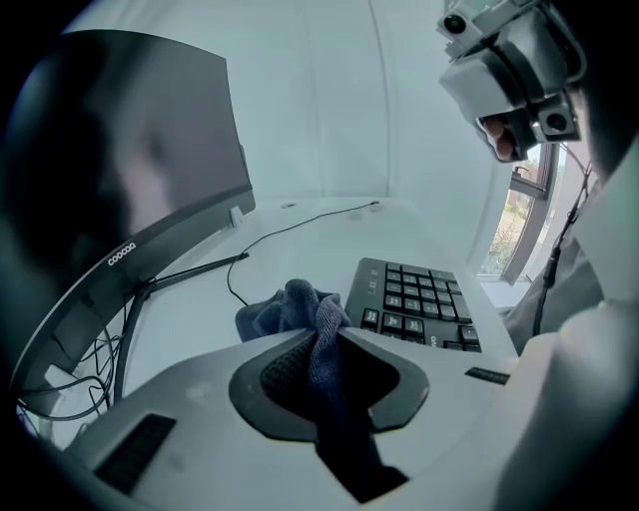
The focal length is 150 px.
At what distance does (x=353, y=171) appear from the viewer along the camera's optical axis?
0.57m

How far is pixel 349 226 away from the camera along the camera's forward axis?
35.6cm

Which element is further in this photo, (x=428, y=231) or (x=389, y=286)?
(x=428, y=231)

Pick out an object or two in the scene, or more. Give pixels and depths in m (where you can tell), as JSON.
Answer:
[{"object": "cloth", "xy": [299, 311]}, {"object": "keyboard", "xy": [422, 300], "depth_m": 0.142}]

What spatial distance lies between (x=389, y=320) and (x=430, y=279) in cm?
8.8

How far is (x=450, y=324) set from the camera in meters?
0.11

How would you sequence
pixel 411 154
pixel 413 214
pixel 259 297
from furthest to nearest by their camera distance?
pixel 411 154, pixel 413 214, pixel 259 297

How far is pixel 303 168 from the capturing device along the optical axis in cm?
60.1

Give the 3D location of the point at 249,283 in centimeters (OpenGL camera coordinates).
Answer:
(-11.0, -4.4, -21.3)

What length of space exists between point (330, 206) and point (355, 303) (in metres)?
0.43

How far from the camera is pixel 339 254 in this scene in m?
0.26

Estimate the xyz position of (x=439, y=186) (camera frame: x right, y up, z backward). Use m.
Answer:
(0.488, 0.286, -0.500)

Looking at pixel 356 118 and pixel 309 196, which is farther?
pixel 309 196

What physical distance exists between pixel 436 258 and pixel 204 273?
1.354 ft

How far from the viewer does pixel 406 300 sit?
0.465 ft

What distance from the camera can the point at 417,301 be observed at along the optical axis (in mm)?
139

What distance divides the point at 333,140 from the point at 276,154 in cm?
26.2

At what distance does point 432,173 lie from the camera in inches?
19.06
